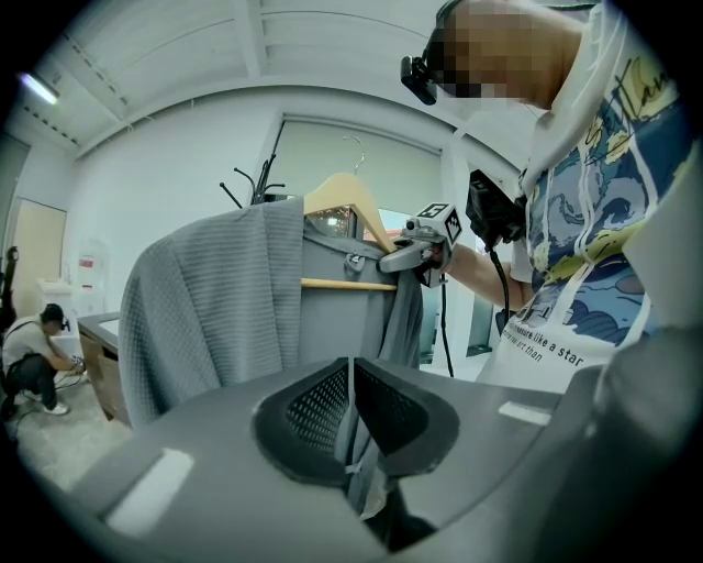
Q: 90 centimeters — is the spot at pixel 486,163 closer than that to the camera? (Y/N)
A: N
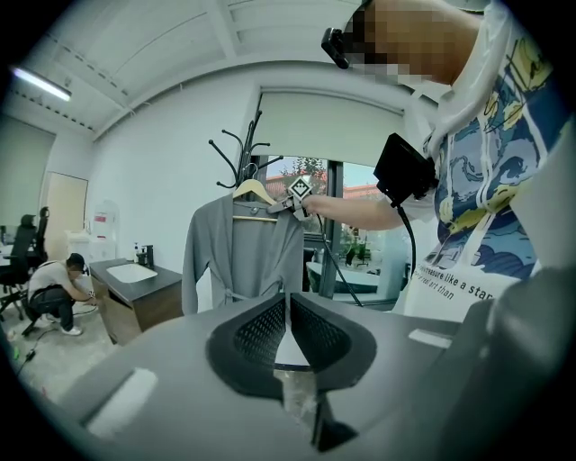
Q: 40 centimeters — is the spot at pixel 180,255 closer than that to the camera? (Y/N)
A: N
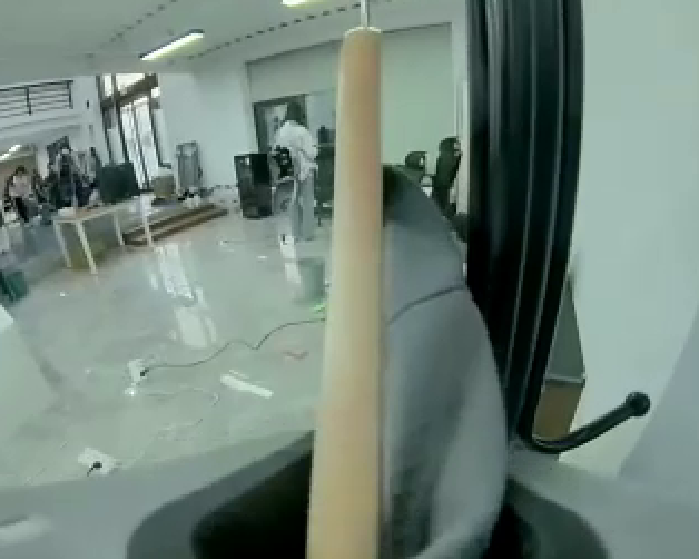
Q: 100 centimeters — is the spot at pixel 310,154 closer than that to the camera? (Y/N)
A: N
